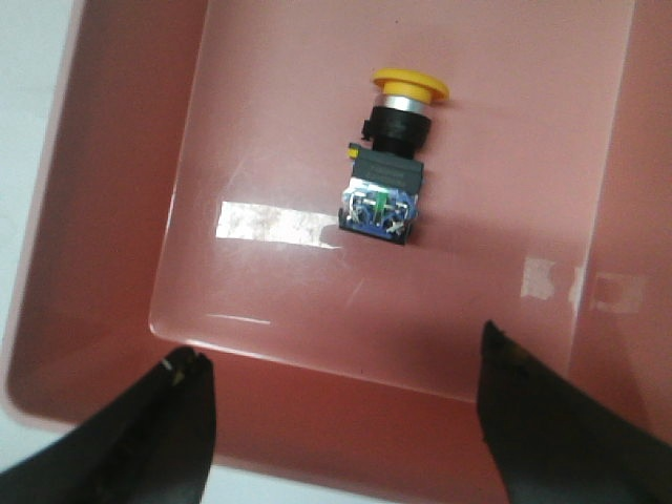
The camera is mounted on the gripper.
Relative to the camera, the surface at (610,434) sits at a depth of eight centimetres.
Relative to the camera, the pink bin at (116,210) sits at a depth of twenty-three centimetres.
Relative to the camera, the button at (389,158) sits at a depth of twenty-four centimetres.
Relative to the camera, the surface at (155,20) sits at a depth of twenty-three centimetres.
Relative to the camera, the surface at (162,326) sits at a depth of twenty-seven centimetres.
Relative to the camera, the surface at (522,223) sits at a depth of twenty-seven centimetres.
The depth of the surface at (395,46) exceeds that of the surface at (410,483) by nine centimetres.
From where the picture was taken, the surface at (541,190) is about twenty-seven centimetres away.
